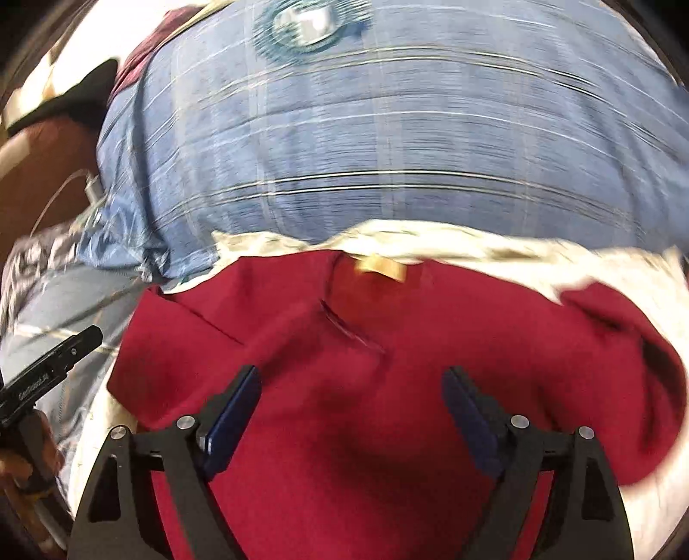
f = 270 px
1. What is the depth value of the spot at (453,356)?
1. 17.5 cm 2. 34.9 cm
1
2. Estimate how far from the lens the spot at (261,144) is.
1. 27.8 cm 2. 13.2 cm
1
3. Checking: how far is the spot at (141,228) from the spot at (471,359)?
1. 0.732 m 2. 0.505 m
2
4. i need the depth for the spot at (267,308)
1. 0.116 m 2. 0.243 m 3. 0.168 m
2
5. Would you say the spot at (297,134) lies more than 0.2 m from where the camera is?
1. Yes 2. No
1
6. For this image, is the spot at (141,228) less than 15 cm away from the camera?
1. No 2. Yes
1
